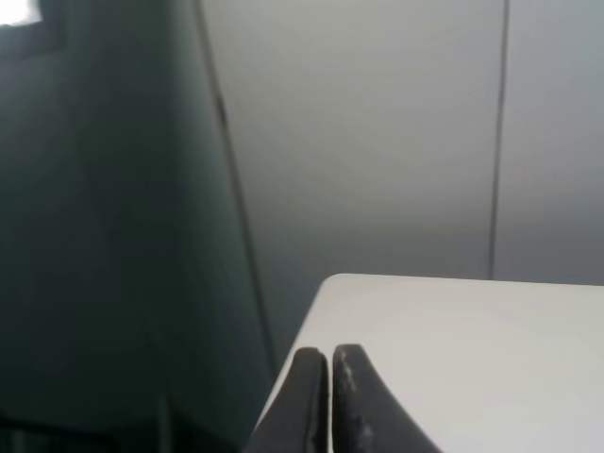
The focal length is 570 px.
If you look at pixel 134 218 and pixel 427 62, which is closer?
pixel 427 62

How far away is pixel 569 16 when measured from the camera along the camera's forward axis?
2.267 ft

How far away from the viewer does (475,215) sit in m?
0.883

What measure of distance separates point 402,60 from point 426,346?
38.0 cm

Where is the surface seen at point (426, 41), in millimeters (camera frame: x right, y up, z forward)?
(164, 238, 755)

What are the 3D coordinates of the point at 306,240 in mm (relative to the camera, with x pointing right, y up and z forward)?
(10, -30, 1014)

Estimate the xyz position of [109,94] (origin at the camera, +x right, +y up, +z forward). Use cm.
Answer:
(-32.1, 21.6, 97.4)

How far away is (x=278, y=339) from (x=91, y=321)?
0.488 meters

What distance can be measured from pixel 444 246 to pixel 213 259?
0.448 m

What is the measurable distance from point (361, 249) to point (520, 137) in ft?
1.046

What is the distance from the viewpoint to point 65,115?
40.38 inches

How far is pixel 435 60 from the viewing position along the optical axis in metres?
0.766

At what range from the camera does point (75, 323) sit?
1.381 metres

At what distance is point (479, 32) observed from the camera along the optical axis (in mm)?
731

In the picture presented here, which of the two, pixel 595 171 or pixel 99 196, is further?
pixel 99 196

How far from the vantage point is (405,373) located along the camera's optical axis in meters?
0.692

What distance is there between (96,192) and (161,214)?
0.448ft

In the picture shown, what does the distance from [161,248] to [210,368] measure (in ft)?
1.154

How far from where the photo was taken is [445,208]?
2.918ft

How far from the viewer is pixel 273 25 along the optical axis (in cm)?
80.7

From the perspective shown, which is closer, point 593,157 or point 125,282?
point 593,157
